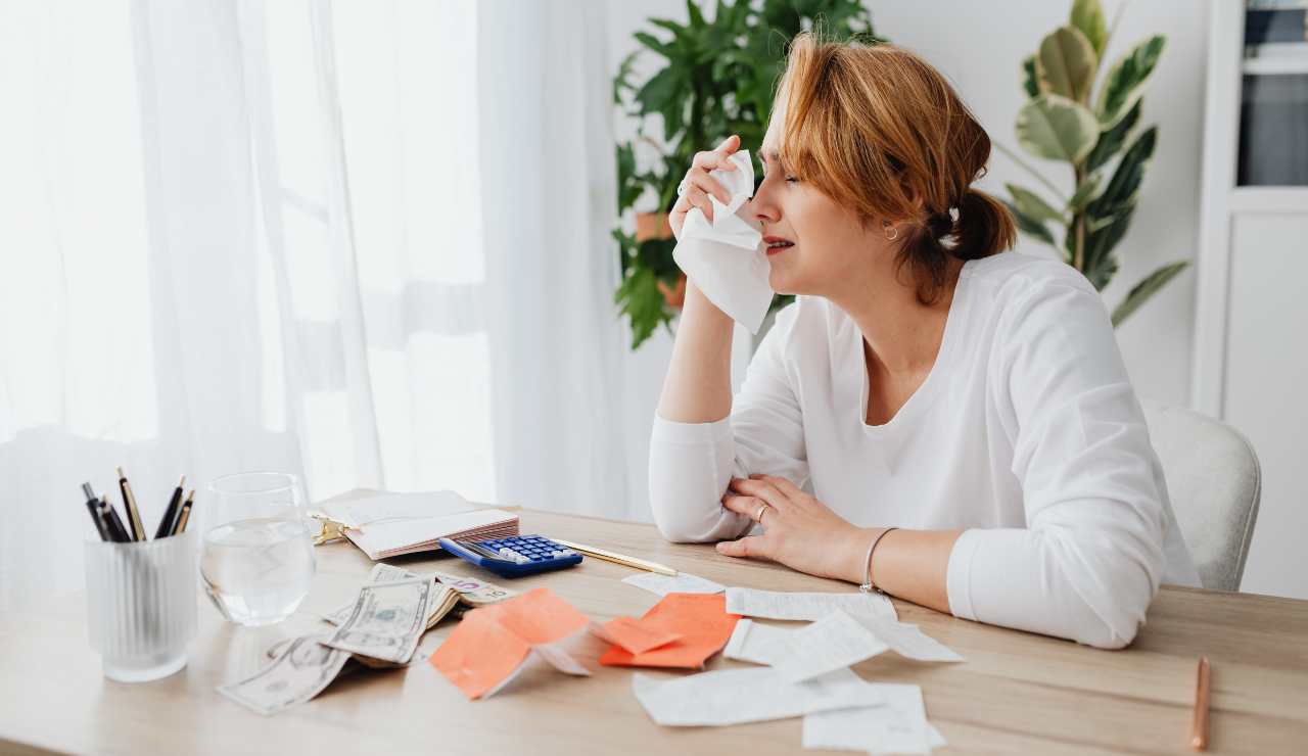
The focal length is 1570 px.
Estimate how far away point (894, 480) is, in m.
1.404
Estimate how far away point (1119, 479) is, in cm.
114.6
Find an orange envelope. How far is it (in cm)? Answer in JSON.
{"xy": [505, 640], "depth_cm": 106.4}
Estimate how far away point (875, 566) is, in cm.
119.9
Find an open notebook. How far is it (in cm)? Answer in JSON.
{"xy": [417, 522], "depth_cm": 133.1}
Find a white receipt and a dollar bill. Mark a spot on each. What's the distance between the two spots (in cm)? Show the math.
White receipt: pixel (747, 696), depth: about 101.6 cm
Dollar bill: pixel (458, 583), depth: about 119.4 cm
Difference across the image: about 21.5 cm
Depth difference = 119.4 - 101.6 = 17.8 cm
Total distance = sqrt(difference across the image^2 + depth difference^2) = sqrt(21.5^2 + 17.8^2) = 27.9 cm
